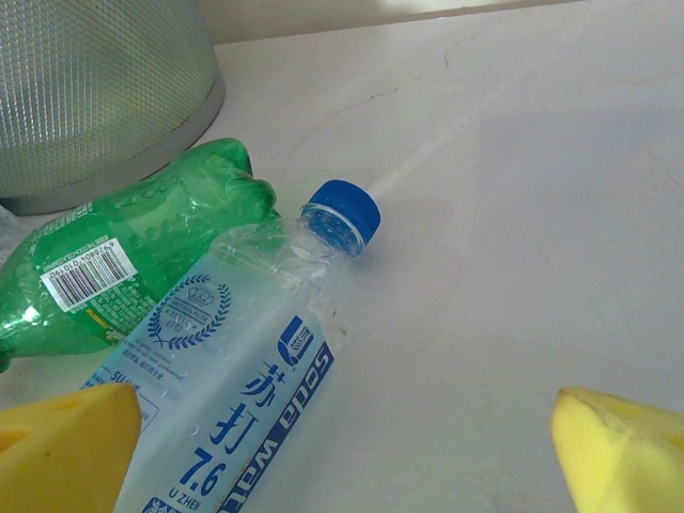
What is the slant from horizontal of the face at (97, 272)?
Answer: ~50°
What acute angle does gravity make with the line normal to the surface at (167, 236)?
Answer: ~71°
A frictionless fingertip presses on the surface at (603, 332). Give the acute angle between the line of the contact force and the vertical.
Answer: ~0°
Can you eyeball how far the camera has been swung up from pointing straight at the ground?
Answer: ~40°
